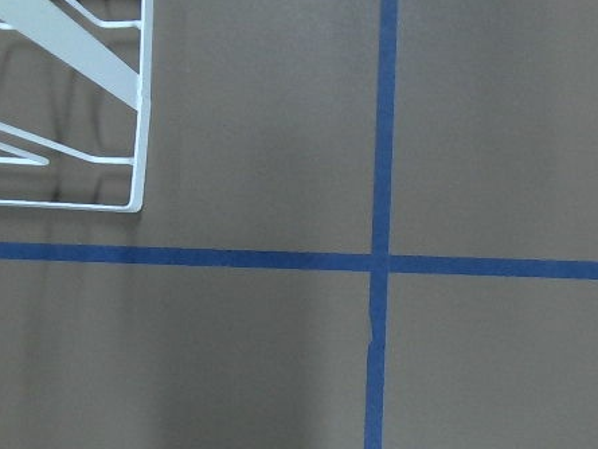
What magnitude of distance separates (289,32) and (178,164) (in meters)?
0.099

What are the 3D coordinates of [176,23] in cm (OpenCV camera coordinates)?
(-7.0, -11.6, 37.1)

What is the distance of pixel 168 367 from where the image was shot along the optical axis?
354mm

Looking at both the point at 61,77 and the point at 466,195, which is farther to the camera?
the point at 61,77

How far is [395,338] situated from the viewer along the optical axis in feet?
1.114

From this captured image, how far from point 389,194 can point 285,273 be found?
2.89 inches

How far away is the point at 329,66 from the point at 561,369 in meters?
0.212

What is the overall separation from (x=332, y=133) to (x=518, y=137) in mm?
104

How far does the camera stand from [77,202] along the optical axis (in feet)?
1.214

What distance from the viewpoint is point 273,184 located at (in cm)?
35.7

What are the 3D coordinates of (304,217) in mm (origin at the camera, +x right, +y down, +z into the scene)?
(3, -4, 352)

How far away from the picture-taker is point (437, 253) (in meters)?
0.341

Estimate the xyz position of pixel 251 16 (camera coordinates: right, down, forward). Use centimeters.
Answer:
(-2.7, -12.0, 36.7)

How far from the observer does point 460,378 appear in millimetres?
333

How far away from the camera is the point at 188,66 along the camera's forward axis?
0.369 meters

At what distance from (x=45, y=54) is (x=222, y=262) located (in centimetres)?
16.3

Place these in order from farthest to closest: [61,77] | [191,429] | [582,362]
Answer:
[61,77], [191,429], [582,362]

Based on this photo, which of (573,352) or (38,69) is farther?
(38,69)

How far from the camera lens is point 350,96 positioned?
0.356m

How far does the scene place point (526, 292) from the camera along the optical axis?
1.092 ft

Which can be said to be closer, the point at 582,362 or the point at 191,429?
the point at 582,362

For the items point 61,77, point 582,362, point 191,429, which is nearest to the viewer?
point 582,362

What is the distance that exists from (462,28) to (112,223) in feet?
0.751
